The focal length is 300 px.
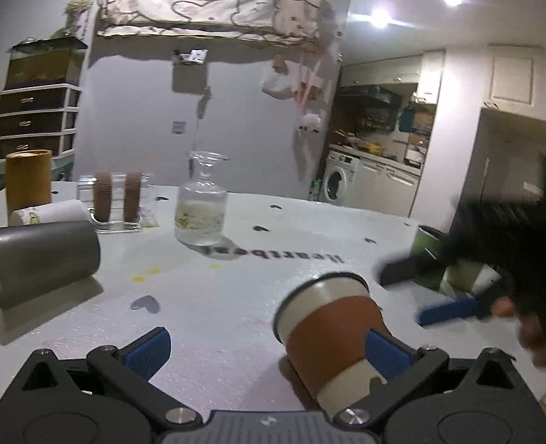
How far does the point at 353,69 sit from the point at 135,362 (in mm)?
3694

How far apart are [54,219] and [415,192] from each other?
2.272m

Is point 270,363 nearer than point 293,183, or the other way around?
point 270,363

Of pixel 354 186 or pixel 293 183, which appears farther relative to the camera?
pixel 354 186

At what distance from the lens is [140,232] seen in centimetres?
40.0

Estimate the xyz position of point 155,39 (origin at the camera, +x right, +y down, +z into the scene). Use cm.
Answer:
(-48.0, -78.7, 99.9)

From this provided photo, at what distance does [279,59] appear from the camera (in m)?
1.177

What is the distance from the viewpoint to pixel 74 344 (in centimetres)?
17.6

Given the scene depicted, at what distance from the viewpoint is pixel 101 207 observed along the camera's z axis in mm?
382

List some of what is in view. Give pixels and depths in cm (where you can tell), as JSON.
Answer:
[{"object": "tan cylinder", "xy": [29, 180], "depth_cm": 26.6}, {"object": "grey cup", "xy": [43, 253], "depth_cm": 20.1}, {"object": "brown sleeve", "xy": [332, 336], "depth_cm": 17.0}, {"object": "white cup", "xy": [47, 214], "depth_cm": 25.8}, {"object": "glass bottle", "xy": [201, 210]}, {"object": "clear holder", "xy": [118, 206]}]

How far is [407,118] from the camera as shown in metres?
2.796

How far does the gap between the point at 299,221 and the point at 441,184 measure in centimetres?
169.9

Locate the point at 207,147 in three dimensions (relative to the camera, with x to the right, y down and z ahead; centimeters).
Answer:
(-28.0, -32.8, 124.2)

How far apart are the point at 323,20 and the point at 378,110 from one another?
234.4 centimetres

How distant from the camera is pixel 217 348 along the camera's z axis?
0.709 feet

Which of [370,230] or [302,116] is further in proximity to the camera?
[302,116]

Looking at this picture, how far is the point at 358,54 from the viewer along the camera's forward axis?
8.780 feet

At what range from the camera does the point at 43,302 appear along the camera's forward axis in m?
0.207
